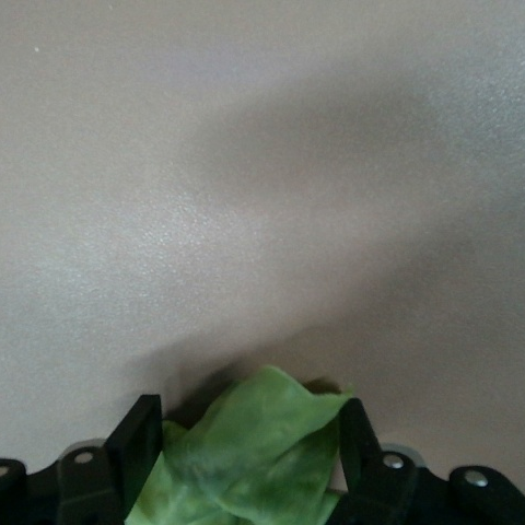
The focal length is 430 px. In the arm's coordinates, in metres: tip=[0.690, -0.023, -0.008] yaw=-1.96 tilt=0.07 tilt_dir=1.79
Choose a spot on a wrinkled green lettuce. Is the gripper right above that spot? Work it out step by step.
Wrinkled green lettuce: pixel (255, 464)
Spot straight below the gripper: (250, 427)
Offset right in the image ≈ 0.005 m
Offset up in the image ≈ 0.003 m
Image right, in the arm's axes = (cos(yaw), sin(yaw)) = (cos(-1.96), sin(-1.96)) = (-0.379, -0.925)
Image up, in the arm's axes = (-sin(yaw), cos(yaw)) = (0.925, -0.379)
Move = offset right * image right + offset up * image up = 0.005 * (-0.379, -0.925) + 0.003 * (0.925, -0.379) = (0.001, -0.006) m
New position = tip + move = (0.690, -0.023) + (0.001, -0.006) = (0.691, -0.029) m
Length of the move = sqrt(0.001^2 + (-0.006)^2) = 0.006 m
Lined up (within 0.02 m)? 0.006 < 0.02, so yes
